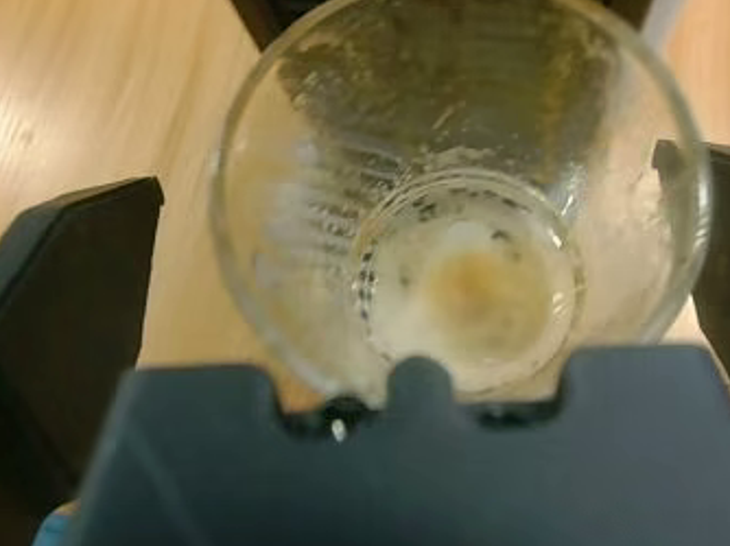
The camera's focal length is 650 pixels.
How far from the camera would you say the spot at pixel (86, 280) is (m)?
about 0.096 m
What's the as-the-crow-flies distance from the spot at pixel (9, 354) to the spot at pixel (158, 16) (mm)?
about 198 mm
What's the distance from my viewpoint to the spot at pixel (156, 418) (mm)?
about 56 mm
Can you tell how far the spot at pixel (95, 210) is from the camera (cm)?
about 9.8 cm
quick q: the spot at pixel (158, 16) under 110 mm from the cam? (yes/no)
no
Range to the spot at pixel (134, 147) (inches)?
about 9.0 in
